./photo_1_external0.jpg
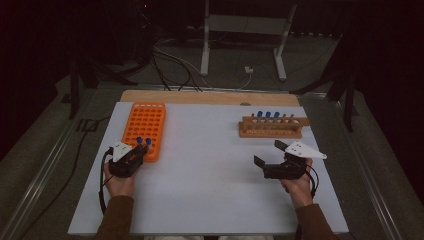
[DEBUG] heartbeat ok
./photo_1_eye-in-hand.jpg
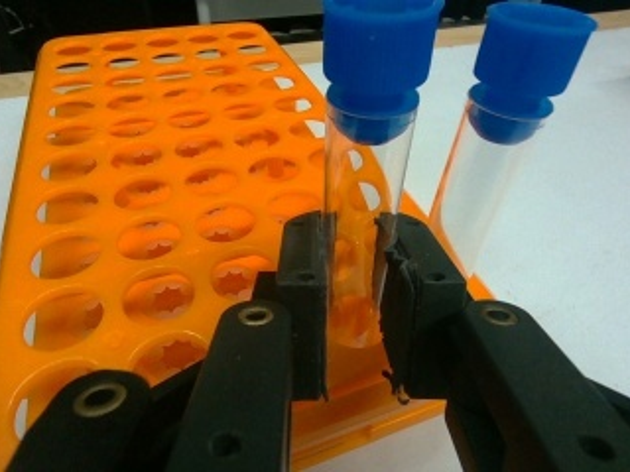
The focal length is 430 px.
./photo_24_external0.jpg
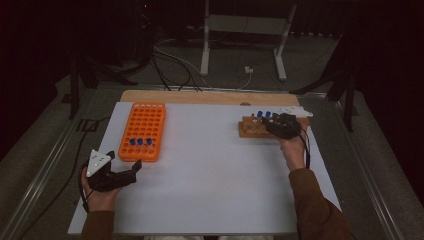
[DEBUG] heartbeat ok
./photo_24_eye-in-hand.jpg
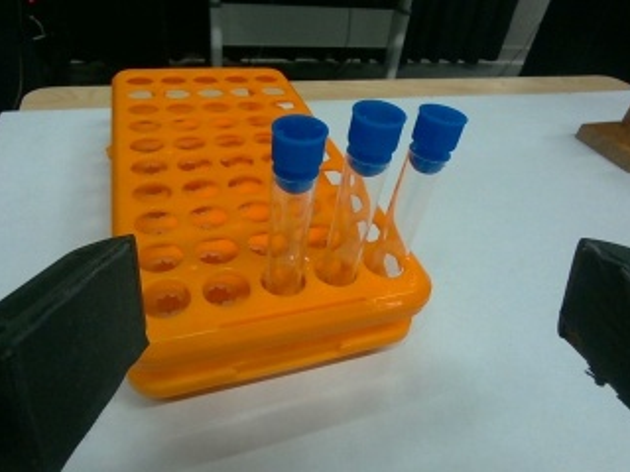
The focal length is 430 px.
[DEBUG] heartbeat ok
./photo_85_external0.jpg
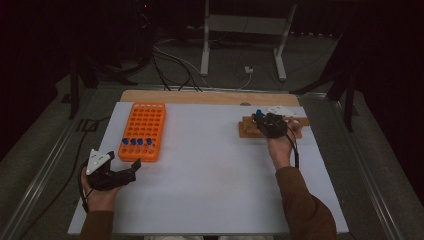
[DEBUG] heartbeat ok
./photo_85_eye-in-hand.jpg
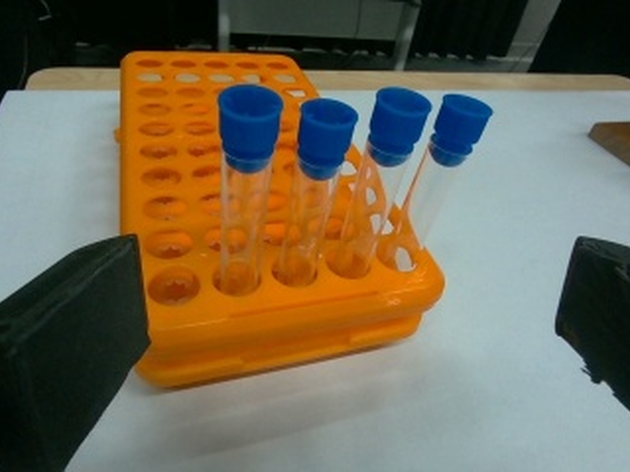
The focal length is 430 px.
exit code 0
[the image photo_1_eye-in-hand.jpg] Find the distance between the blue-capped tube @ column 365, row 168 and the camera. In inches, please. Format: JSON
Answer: {"answer_in": 2.7}
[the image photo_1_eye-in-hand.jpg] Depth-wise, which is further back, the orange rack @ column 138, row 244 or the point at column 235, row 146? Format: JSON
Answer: {"answer": "point at column 235, row 146"}
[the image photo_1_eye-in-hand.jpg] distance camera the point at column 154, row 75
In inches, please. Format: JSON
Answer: {"answer_in": 8.1}
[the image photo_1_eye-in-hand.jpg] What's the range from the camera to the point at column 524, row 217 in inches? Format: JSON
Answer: {"answer_in": 8.4}
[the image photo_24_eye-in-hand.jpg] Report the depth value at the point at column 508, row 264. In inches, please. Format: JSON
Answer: {"answer_in": 10.5}
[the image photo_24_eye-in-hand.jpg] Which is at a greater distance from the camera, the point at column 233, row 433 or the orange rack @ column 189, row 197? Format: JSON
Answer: {"answer": "orange rack @ column 189, row 197"}
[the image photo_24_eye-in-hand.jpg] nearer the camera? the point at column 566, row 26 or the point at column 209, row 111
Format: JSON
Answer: {"answer": "point at column 209, row 111"}
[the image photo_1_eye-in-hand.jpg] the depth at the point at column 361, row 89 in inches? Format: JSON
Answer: {"answer_in": 2.4}
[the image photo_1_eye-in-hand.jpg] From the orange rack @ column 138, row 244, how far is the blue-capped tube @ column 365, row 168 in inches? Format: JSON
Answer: {"answer_in": 3.3}
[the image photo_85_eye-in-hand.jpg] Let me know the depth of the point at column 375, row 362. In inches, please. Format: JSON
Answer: {"answer_in": 7.7}
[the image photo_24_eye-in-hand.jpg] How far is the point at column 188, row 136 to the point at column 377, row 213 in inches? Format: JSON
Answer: {"answer_in": 4.7}
